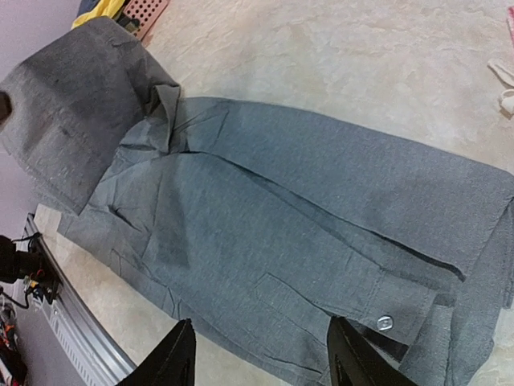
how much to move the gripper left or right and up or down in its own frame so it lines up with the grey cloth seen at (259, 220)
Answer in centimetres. Shift 0.1 cm right and 4.3 cm down.
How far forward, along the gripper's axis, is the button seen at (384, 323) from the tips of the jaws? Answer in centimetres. The button seen at (384, 323): 5.6 cm.
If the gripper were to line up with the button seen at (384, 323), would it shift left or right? The answer is right.
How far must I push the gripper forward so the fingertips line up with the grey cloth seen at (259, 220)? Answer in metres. About 0.156 m.
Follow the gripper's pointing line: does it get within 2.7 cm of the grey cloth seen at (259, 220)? No
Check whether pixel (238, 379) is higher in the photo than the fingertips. No.
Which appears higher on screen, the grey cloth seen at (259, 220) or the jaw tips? The grey cloth seen at (259, 220) is higher in the picture.
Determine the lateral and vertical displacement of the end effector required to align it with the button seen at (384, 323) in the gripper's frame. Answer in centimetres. Shift 9.5 cm right and 7.9 cm down.
